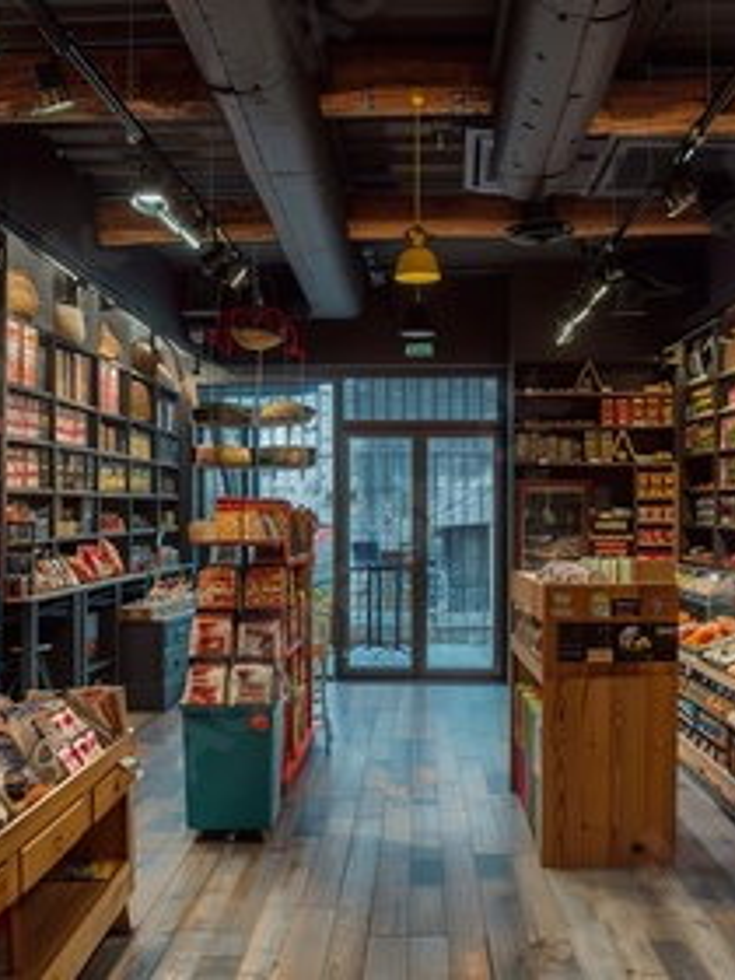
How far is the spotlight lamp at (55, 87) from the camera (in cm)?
394.5
